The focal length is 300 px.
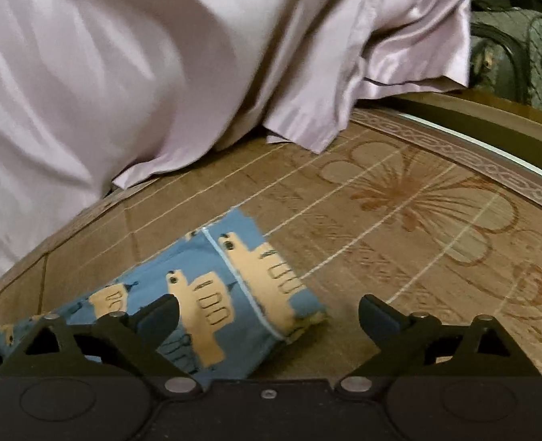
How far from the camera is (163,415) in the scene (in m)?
0.044

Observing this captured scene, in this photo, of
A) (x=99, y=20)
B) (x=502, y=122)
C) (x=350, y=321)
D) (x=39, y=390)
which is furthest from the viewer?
(x=99, y=20)

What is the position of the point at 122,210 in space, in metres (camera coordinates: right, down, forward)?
(-0.211, -0.015, 0.390)

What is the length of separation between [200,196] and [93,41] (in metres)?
0.258

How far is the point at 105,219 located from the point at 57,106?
0.185m

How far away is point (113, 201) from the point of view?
1.352 feet

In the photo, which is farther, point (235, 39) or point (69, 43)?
point (69, 43)

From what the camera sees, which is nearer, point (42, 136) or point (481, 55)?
point (481, 55)

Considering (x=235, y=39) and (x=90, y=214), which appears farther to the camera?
(x=90, y=214)

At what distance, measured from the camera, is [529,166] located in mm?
219

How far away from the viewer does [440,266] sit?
0.630ft

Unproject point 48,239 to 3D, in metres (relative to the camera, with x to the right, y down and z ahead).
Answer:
(-0.378, 0.030, 0.408)

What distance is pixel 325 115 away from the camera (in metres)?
0.355

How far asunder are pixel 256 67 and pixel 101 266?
28.3 cm

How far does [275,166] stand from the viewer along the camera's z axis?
0.350 meters

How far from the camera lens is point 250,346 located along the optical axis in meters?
0.176

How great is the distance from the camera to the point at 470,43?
0.270 m

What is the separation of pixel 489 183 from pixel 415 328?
0.770ft

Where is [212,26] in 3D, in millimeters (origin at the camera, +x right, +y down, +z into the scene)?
(-57, -187, 243)

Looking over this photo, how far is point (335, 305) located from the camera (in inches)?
7.75

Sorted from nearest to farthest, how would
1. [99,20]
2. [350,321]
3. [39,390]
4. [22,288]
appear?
[39,390] < [350,321] < [99,20] < [22,288]

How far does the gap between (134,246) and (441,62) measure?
0.430m

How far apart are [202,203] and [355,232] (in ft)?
0.590
